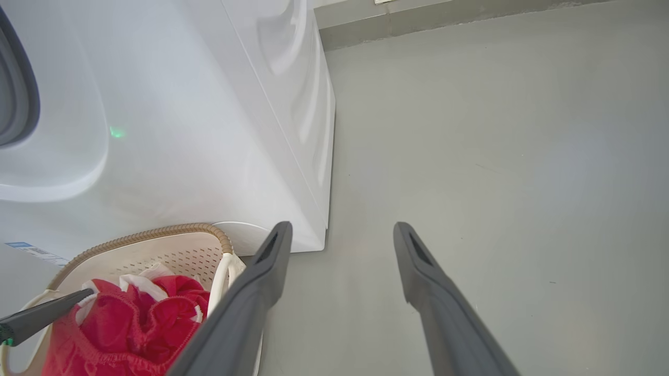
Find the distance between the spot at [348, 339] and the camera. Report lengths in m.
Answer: roughly 0.321m
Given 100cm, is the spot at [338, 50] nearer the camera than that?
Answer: yes
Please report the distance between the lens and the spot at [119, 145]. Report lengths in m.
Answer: roughly 0.216m
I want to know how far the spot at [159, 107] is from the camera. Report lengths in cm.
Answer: roughly 18.7cm
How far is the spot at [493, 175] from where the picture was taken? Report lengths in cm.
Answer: roughly 41.0cm
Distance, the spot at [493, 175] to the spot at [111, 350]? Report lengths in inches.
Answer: roughly 21.1in
